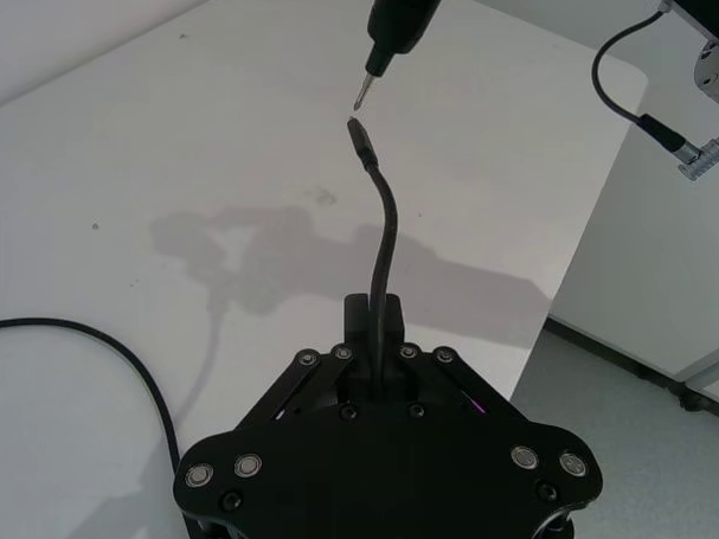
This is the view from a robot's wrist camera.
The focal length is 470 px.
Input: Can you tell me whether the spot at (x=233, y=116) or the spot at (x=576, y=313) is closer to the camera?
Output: spot at (x=233, y=116)
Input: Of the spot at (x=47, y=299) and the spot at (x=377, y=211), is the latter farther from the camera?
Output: Yes
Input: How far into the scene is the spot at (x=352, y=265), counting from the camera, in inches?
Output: 14.5
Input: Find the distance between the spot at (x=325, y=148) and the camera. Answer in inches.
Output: 17.5
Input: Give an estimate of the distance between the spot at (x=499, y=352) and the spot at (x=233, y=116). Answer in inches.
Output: 12.9
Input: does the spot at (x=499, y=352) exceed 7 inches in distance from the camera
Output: Yes
